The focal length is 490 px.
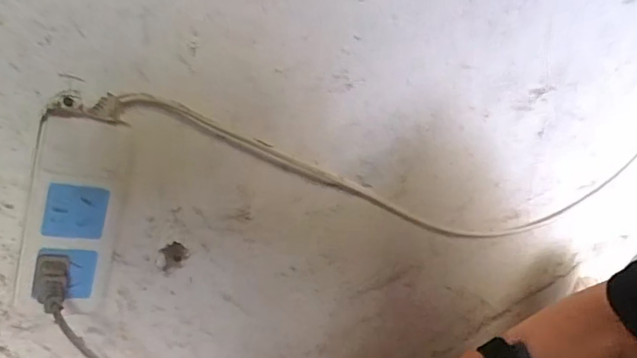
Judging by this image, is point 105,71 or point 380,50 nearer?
point 105,71

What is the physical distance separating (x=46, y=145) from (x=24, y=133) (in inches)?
1.32

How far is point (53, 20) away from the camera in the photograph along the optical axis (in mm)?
294

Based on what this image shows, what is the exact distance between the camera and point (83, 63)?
12.16 inches

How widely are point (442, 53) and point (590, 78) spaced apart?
24.6 cm

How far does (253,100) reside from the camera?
377 mm

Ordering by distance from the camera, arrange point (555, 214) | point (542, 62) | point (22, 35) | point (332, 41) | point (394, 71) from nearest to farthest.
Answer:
point (22, 35) < point (332, 41) < point (394, 71) < point (542, 62) < point (555, 214)

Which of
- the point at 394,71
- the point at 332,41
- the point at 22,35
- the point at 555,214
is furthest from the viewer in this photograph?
the point at 555,214

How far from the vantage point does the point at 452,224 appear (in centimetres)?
55.0

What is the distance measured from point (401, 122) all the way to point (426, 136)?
0.038 m

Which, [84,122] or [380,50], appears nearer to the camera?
[84,122]

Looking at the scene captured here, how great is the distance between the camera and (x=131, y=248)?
0.361 m

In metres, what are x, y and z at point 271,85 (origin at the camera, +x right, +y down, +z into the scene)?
(-0.037, -0.073, 0.381)

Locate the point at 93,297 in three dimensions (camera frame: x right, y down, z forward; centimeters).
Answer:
(-15.0, 7.9, 32.4)

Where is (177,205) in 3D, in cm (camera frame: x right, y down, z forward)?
(-10.8, 2.0, 37.2)

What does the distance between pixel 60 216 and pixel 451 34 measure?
1.194ft

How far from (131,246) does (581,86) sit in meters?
0.532

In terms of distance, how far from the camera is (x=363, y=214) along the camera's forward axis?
47.1 cm

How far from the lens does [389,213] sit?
1.601ft

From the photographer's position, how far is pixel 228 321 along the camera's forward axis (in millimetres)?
427

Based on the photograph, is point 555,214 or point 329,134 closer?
point 329,134

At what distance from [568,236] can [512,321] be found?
0.476 ft

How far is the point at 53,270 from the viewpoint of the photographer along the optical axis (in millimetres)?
293
